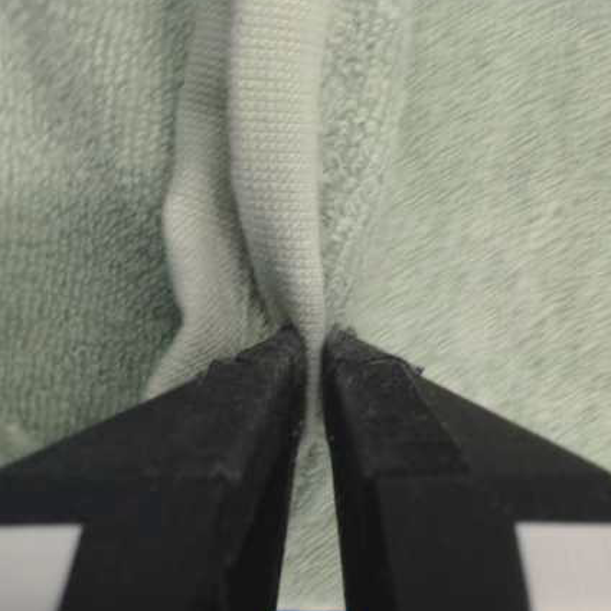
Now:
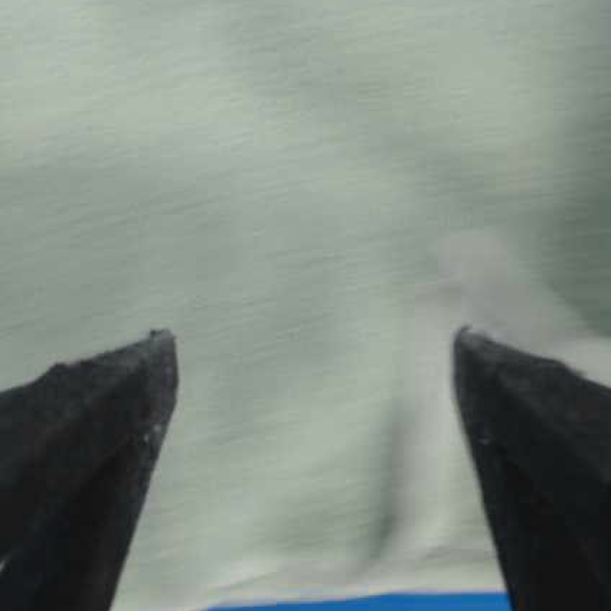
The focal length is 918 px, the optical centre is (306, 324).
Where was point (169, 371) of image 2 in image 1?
on the gripper
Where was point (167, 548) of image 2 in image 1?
out of view
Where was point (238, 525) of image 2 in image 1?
out of view
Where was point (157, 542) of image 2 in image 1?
out of view
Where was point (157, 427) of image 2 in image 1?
on the gripper
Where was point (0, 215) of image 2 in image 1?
out of view
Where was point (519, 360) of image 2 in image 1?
on the gripper
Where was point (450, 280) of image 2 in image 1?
out of view
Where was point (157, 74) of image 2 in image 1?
out of view
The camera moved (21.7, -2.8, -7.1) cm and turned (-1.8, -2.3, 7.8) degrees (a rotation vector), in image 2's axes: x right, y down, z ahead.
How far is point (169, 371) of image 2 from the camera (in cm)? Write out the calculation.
In image 1: it moves with the camera, so can't triangulate
Depth ≈ 16.2 cm
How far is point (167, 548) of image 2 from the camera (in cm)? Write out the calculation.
In image 1: out of view, so can't triangulate
Depth ≈ 27.5 cm
